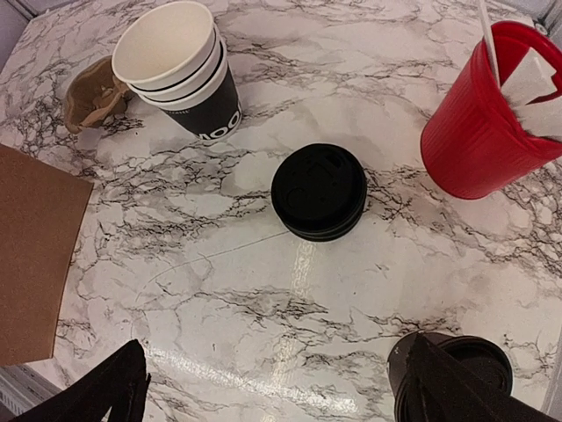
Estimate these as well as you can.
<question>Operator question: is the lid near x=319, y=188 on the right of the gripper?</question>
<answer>yes</answer>
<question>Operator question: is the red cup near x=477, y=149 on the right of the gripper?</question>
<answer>yes</answer>
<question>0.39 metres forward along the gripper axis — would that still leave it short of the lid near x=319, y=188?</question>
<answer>no</answer>
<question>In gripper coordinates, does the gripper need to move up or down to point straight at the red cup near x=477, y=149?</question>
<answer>up</answer>
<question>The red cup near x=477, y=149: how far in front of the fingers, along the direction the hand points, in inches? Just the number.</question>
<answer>5.2</answer>
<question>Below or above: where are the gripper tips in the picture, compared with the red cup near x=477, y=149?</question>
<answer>below</answer>
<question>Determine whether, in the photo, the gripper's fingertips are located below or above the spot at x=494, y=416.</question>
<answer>above</answer>
